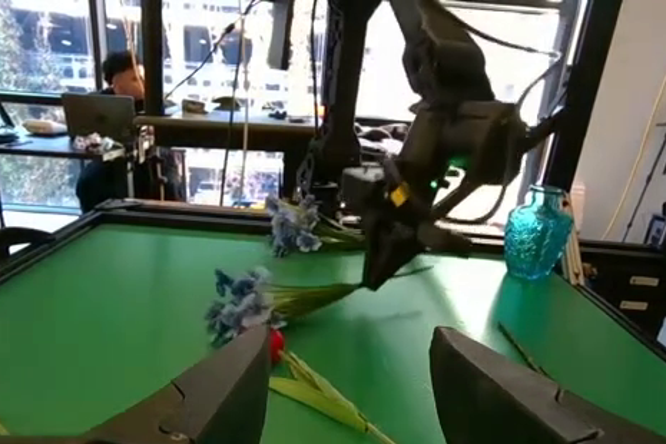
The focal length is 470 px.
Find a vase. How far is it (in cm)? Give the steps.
Position in the image: (539, 227)
Edge pixels: (520, 276), (553, 187)
Size in pixels = √((553 − 520)² + (276 − 187)²) = 95 px
Actual size ≈ 13.5 cm
Depth = focal length × actual size / size in pixels = 470 × 13.5 / 95 = 66.8 cm
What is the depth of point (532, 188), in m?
0.679
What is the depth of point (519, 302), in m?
0.599
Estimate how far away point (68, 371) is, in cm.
38.6
